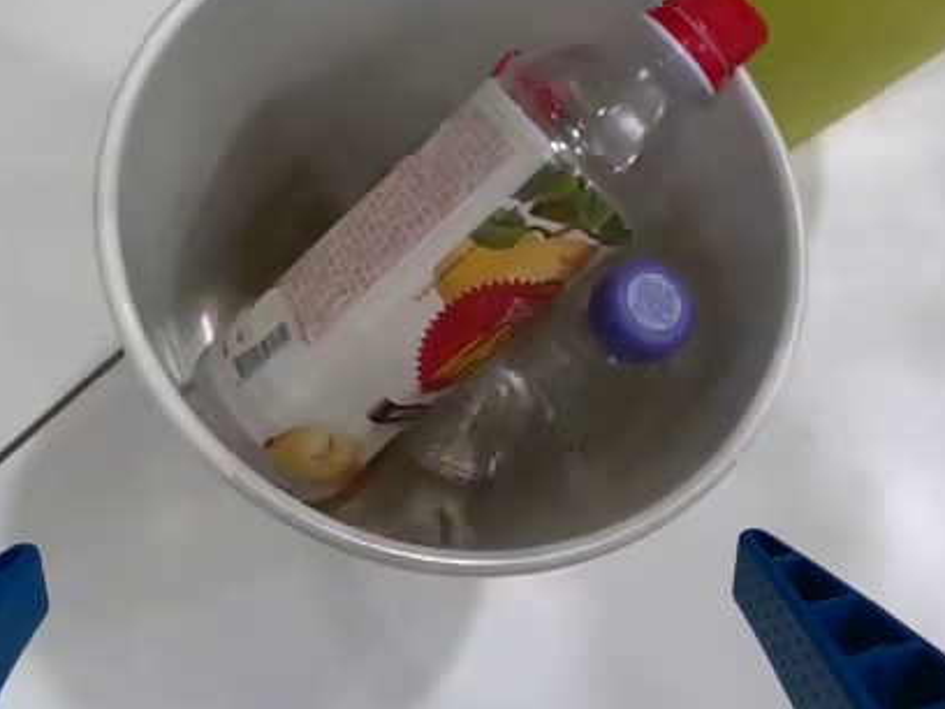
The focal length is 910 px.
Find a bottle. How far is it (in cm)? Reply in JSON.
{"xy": [536, 177], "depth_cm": 25.9}
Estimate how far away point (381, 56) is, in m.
0.343
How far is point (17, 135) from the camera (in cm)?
48.0
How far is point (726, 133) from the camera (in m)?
0.294
